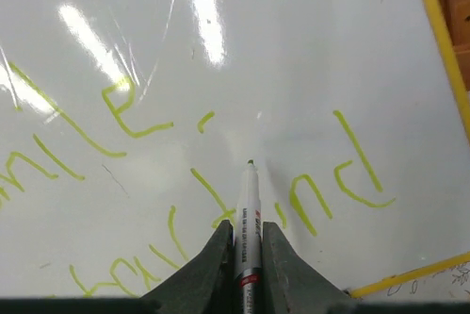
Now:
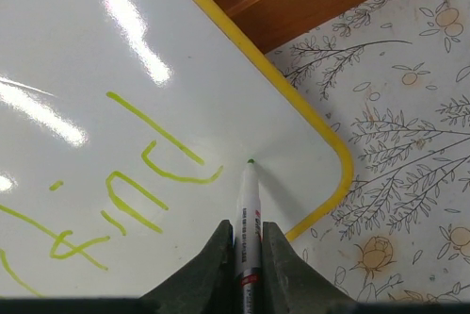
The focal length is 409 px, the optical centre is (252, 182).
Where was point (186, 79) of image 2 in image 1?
[403, 117]
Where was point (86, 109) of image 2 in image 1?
[310, 115]
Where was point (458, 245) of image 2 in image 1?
out of view
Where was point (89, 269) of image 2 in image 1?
hidden
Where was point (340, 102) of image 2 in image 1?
out of view
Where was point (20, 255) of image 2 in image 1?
[188, 215]
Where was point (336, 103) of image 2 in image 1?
out of view
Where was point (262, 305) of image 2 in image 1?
on the gripper
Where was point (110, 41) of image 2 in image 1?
[359, 68]
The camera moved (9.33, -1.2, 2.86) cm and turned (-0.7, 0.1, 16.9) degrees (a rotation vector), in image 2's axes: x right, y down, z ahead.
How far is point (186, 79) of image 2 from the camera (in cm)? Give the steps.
In image 1: (403, 117)
Lens distortion: small
Without the rotation = (403, 117) rotated by (0.7, -0.1, -16.9) degrees = (376, 71)
Parallax in x = 376 - 186 = 190 px
Pixels from centre = 376 - 252 = 124 px
Depth = (focal length * move right - pixels from centre * move ahead) / parallax = (409 * 9.33 - 124 * 2.86) / 190 = (3815.97 - 354.64) / 190 = 3461.33 / 190 = 18.2 cm
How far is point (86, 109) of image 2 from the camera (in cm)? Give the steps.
In image 1: (310, 115)
Lens distortion: small
Without the rotation = (310, 115) rotated by (0.7, -0.1, -16.9) degrees = (287, 96)
Parallax in x = 287 - 86 = 201 px
Pixels from centre = 287 - 252 = 35 px
Depth = (focal length * move right - pixels from centre * move ahead) / parallax = (409 * 9.33 - 35 * 2.86) / 201 = (3815.97 - 100.1) / 201 = 3715.87 / 201 = 18.5 cm
